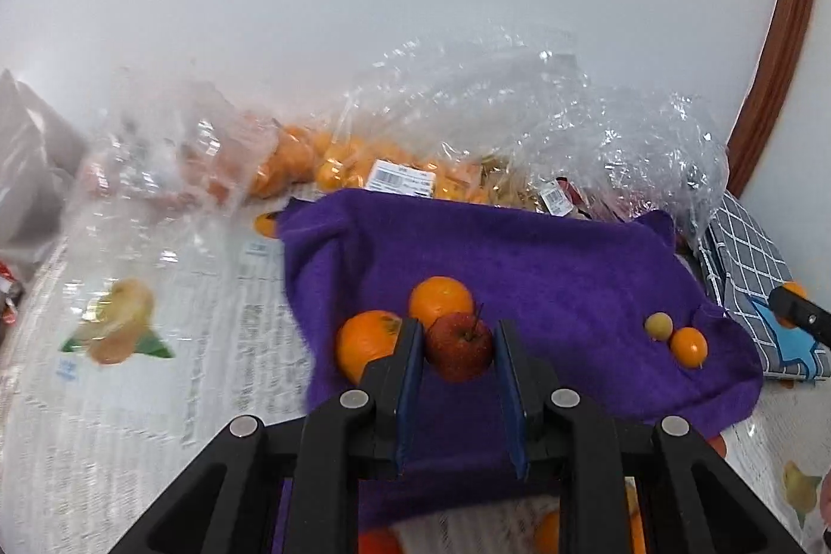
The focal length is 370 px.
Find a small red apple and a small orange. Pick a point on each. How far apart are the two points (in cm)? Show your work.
Small red apple: at (458, 348), depth ≈ 10.7 cm
Small orange: at (438, 297), depth ≈ 21.7 cm
Offset in the image plane ≈ 1.2 cm
Depth offset = 21.7 − 10.7 = 11.0 cm
Straight-line distance = √(offset in the image plane² + depth offset²) = √(1.2² + 11.0²) = 11.1 cm
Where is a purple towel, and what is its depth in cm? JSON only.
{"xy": [580, 286], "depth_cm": 30.9}
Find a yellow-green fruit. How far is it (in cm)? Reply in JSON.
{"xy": [660, 327], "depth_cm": 26.7}
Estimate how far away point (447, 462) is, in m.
0.133
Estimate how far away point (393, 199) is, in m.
0.282
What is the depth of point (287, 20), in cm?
30.3
